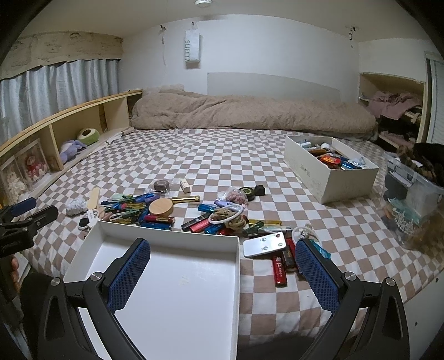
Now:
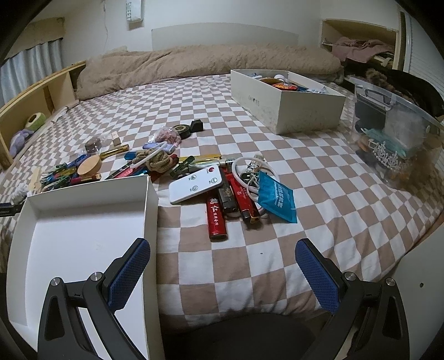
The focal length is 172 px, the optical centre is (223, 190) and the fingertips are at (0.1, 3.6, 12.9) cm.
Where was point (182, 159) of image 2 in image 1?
[251, 221]
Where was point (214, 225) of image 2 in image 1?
[279, 276]
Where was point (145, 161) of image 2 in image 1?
[226, 221]
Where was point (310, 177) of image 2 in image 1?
[344, 244]
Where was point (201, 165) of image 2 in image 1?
[267, 229]
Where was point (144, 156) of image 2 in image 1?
[224, 216]
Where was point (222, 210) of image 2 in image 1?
[284, 266]
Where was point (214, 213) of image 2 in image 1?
[279, 267]
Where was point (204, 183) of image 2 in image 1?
[272, 246]
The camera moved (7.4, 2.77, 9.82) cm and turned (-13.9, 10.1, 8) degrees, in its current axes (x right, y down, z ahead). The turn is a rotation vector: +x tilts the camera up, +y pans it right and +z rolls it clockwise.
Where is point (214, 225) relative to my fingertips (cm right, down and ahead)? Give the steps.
Same point in image 1: (279, 276)
Lens distortion: too large to triangulate
Depth ≈ 20.4 cm
Right of the camera = (x - centre x) × depth / focal length = (214 - 223) × 20.4 / 172 = -1.1 cm
Down from the camera = (y - centre y) × depth / focal length = (225 - 190) × 20.4 / 172 = 4.2 cm
From the fingertips = (right, down, depth) - fingertips = (-1.1, 4.2, 20.4) - (0.1, 3.6, 12.9) = (-1.2, 0.6, 7.5) cm
Is that point where the fingertips would close? no
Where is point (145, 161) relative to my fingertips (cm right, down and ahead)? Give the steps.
Same point in image 1: (226, 221)
Lens distortion: too large to triangulate
Depth ≈ 25.5 cm
Right of the camera ≈ -12.6 cm
Down from the camera ≈ -4.8 cm
From the fingertips = (right, down, depth) - fingertips = (-12.6, -4.8, 25.5) - (0.1, 3.6, 12.9) = (-12.7, -8.4, 12.6) cm
Is that point where the fingertips would close? no
